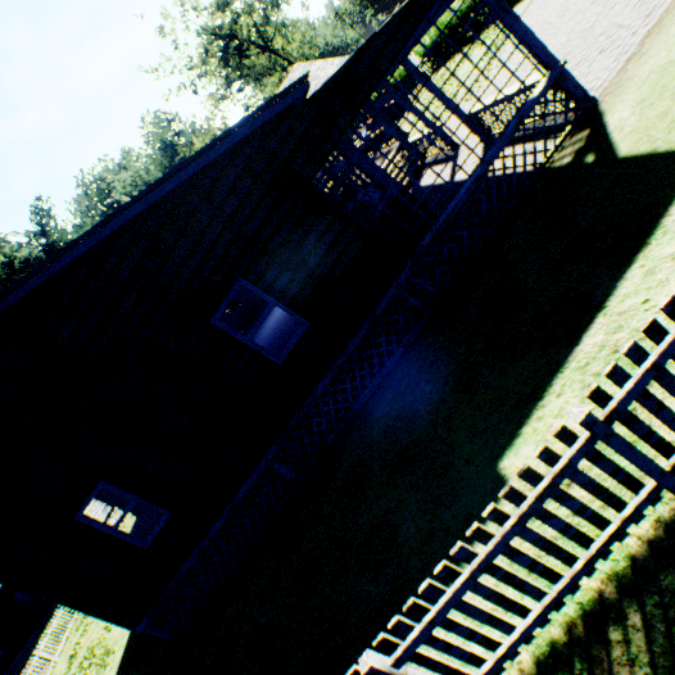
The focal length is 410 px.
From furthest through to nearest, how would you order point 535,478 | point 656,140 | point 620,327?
point 656,140 > point 620,327 > point 535,478

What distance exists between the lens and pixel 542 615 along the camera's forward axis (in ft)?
11.3

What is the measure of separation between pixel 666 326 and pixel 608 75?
648 centimetres

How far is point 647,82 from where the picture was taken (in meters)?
6.56

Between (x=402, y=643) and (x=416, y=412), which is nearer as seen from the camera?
(x=402, y=643)

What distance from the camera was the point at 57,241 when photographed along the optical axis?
48.0 metres

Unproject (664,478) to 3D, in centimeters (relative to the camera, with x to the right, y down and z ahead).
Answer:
(246, 105, 314)

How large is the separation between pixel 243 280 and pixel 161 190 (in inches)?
79.2

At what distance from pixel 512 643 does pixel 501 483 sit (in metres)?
1.60

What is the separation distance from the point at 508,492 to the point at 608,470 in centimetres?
81

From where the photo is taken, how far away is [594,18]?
978cm

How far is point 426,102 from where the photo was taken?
23.6 m

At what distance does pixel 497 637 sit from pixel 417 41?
8.32m

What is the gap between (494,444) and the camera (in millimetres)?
5163

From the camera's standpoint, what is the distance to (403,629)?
10.9 ft

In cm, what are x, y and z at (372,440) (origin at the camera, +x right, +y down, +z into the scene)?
(65, 188, 766)

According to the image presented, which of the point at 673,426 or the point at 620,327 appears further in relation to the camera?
the point at 620,327

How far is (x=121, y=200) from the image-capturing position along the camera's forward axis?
7780 centimetres

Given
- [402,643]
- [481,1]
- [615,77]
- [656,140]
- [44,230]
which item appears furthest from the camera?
[44,230]

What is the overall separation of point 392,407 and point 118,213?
5.69m

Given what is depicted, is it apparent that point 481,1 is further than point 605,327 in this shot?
Yes

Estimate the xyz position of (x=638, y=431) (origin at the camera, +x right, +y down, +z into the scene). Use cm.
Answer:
(224, 69, 309)

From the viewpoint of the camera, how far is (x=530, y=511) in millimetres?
3103
